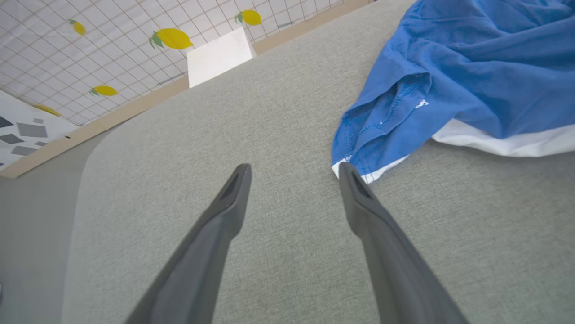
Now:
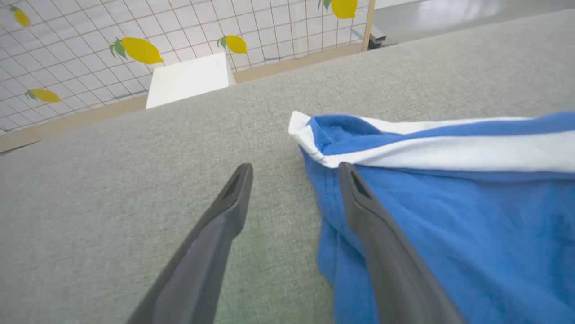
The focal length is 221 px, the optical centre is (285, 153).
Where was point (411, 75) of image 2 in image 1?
[387, 23]
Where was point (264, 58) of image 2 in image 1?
[277, 26]
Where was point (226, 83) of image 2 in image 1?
[249, 56]
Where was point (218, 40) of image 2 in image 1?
[236, 17]
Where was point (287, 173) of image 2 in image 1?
[309, 98]
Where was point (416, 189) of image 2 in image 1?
[376, 89]
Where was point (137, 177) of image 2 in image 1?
[222, 116]
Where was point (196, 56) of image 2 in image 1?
[219, 34]
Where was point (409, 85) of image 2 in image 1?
[385, 31]
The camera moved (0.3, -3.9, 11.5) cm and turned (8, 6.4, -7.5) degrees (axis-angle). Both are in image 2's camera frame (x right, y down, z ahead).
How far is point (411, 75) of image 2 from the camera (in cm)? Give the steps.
Match in image 1: (387, 23)
Lens distortion: small
Corrected for the turn = (387, 23) rotated by (-8, -6.4, 7.5) degrees = (365, 77)
Parallax in x = 365 - 411 = -46 px
Pixels from centre = 365 - 285 = 80 px
Depth = (focal length * move right - pixels from centre * move ahead) / parallax = (221 * 0.3 - 80 * 11.5) / (-46) = (66.3 - 920) / (-46) = -853.7 / (-46) = 18.6 cm
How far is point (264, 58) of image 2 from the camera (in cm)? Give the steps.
Match in image 1: (277, 26)
Lens distortion: small
Corrected for the turn = (277, 26) rotated by (-8, -6.4, 7.5) degrees = (267, 62)
Parallax in y = 62 - 58 = 4 px, too small to triangulate
Estimated depth: about 70.5 cm
